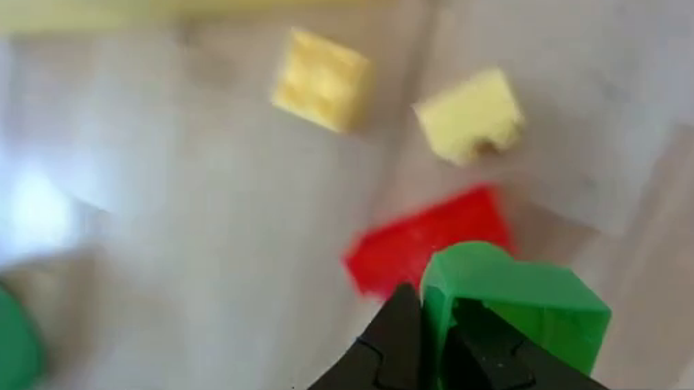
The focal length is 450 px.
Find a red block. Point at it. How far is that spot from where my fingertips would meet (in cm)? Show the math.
Where the fingertips would meet: at (427, 300), depth ≈ 11.0 cm
Red block: at (386, 260), depth ≈ 17.1 cm
Forward = object depth - fingertip depth = 17.1 - 11.0 = 6.1 cm
Right of the fingertips ≈ -1.0 cm
Down from the fingertips ≈ -0.5 cm
Distance = √(forward² + right² + down²) = √(6.1² + (-1.0)² + (-0.5)²) = 6.2 cm
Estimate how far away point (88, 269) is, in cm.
25.1
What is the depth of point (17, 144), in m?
0.248
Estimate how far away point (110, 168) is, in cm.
23.5
